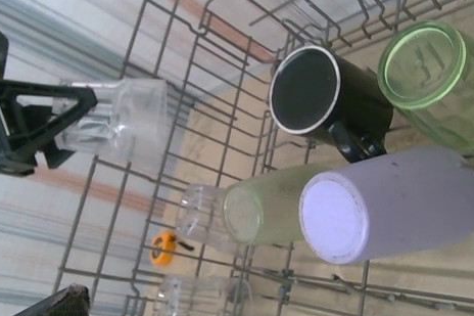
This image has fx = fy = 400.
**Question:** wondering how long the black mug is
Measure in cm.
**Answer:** 12.2 centimeters

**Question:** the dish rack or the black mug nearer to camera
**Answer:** the black mug

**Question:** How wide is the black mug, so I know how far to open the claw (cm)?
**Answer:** 7.1 centimeters

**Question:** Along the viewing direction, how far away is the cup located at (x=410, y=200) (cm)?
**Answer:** 25.9 centimeters

